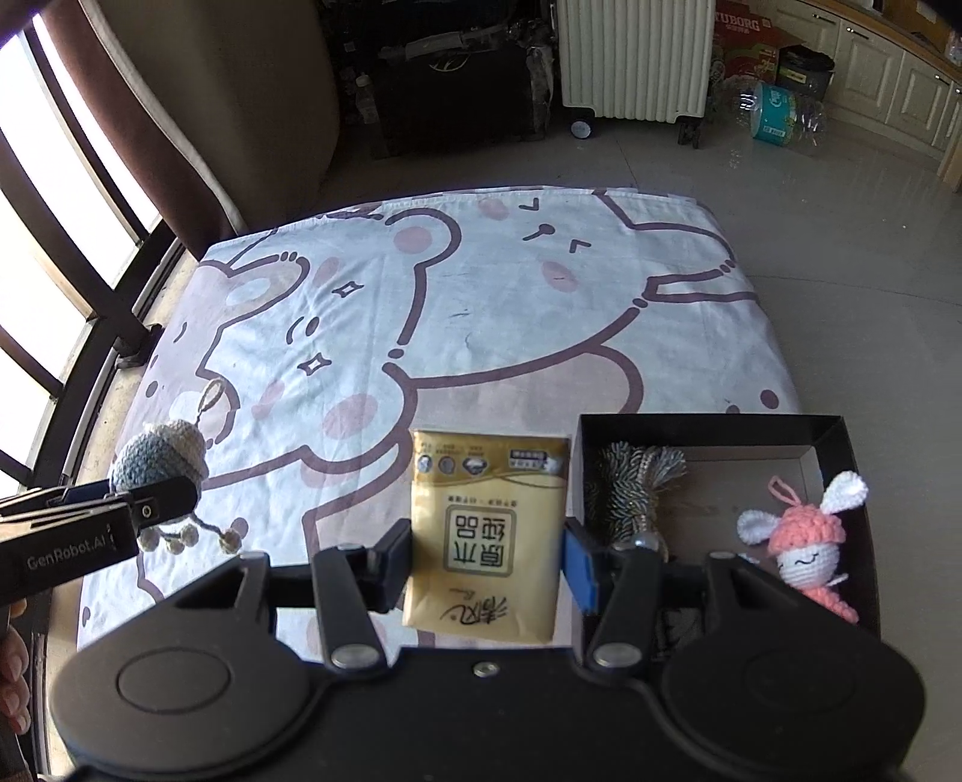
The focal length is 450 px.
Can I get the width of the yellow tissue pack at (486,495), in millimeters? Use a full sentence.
Width-wise, the yellow tissue pack at (486,495) comes in at 44 millimeters.
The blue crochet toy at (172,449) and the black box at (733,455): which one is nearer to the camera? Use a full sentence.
Looking at the blue crochet toy at (172,449) and the black box at (733,455), what sits nearer the lens is the blue crochet toy.
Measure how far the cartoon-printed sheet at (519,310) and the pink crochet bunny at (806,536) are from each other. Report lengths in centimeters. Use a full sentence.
The cartoon-printed sheet at (519,310) and the pink crochet bunny at (806,536) sit about 30.3 centimeters from each other.
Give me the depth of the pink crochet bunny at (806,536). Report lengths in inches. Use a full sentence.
From where the picture was taken, the pink crochet bunny at (806,536) is about 8.7 inches away.
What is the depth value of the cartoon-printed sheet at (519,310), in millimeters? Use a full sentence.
The camera sees the cartoon-printed sheet at (519,310) at a depth of 403 millimeters.
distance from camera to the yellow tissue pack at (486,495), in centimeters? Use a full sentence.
The z-distance from the camera to the yellow tissue pack at (486,495) is 12.8 centimeters.
